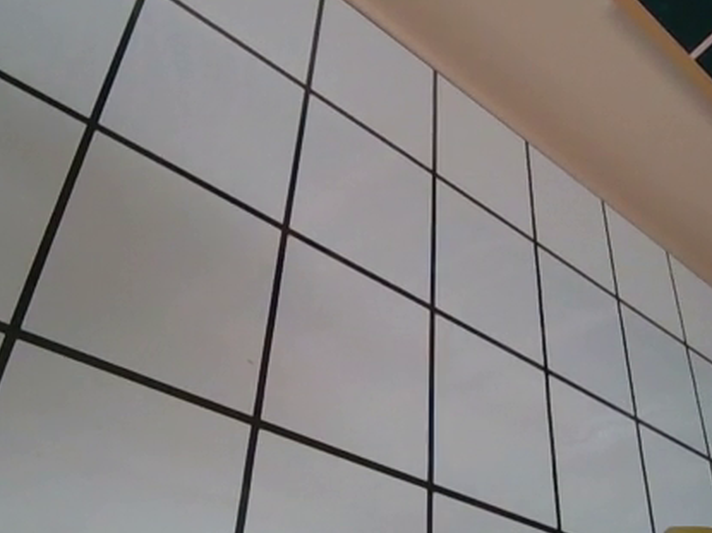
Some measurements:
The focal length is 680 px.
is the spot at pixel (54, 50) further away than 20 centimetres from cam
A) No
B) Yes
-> B
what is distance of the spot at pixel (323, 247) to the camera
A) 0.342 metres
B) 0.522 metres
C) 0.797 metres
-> A
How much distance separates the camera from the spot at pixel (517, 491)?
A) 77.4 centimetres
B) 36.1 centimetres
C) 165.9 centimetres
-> B
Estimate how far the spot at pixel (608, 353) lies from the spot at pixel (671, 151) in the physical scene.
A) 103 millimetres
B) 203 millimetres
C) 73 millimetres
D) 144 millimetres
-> B
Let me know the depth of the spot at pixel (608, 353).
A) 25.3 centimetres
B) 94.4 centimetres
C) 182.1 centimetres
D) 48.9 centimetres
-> D
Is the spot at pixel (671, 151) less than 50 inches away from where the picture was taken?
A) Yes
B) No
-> A
